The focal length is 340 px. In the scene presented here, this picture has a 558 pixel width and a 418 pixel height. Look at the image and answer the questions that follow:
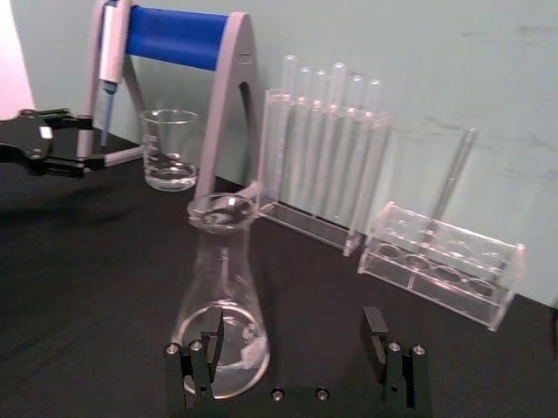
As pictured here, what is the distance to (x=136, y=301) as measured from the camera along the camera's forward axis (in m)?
0.343

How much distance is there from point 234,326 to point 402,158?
12.46 inches

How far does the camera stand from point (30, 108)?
3.220 feet

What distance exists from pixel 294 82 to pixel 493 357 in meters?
0.375

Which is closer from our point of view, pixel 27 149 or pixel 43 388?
pixel 43 388

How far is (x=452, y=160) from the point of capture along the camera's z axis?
41.0 centimetres

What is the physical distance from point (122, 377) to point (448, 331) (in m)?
0.313

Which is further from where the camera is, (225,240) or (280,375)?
(280,375)

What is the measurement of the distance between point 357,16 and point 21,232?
0.494 metres

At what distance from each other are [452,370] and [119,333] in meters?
0.305

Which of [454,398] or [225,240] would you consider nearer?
[225,240]

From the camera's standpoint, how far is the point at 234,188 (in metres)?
0.603

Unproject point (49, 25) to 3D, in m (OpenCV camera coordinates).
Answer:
(-0.534, -0.432, 0.799)

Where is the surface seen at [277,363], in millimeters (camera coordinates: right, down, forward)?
(1, 135, 299)

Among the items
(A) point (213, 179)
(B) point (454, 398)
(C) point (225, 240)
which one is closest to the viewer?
(C) point (225, 240)

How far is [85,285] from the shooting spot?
1.170 ft

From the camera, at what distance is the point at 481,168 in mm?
395

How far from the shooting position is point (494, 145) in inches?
14.94

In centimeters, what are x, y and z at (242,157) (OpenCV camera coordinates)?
(-5.9, -9.1, 59.7)

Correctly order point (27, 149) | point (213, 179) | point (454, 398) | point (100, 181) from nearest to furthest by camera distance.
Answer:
point (454, 398), point (27, 149), point (213, 179), point (100, 181)

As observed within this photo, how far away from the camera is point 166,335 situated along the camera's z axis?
1.022ft

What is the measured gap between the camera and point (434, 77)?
15.33 inches

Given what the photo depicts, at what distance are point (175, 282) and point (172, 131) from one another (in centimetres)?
24.9
